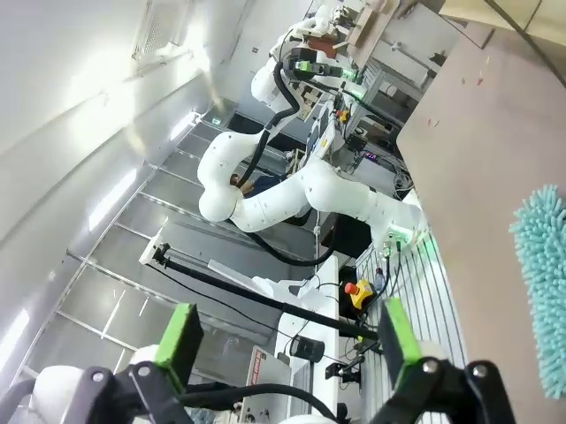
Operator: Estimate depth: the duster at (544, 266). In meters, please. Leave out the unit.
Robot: 0.323
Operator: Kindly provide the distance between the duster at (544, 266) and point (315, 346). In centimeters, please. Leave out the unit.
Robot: 84.7
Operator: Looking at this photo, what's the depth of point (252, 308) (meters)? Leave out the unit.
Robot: 3.448
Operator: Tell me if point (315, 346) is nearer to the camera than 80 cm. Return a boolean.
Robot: False
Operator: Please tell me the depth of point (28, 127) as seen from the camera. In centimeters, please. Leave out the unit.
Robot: 156.2
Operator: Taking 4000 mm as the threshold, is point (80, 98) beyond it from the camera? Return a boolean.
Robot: False
